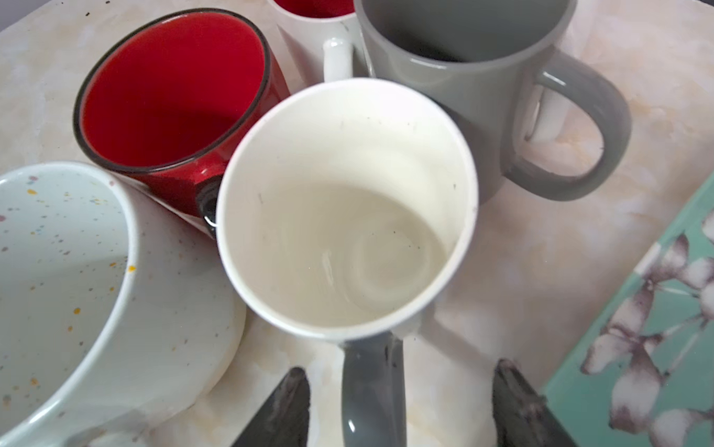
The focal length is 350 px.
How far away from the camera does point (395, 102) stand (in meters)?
0.12

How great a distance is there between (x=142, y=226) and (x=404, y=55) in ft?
0.34

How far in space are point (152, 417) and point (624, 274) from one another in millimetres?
223

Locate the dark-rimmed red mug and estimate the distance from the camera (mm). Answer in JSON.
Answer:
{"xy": [171, 90], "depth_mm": 200}

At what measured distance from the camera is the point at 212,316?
165 mm

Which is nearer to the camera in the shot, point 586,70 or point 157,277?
point 586,70

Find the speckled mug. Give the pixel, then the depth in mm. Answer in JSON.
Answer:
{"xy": [19, 289], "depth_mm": 163}

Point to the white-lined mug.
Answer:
(346, 232)

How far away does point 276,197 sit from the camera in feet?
0.44

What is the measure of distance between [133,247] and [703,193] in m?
0.27

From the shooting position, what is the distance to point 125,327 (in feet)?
0.41

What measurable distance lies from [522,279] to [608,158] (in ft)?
0.27

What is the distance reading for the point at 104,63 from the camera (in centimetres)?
17.8

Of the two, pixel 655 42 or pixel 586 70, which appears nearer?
pixel 586 70

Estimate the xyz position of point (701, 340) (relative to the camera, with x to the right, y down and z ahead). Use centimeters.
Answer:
(16.7, 5.3, 15.6)

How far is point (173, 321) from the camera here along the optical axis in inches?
5.56

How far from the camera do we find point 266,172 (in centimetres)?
13.0

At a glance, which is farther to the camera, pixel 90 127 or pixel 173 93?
pixel 173 93

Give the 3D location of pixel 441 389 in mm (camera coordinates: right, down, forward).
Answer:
(43, 75, 177)

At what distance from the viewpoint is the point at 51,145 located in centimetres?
28.7
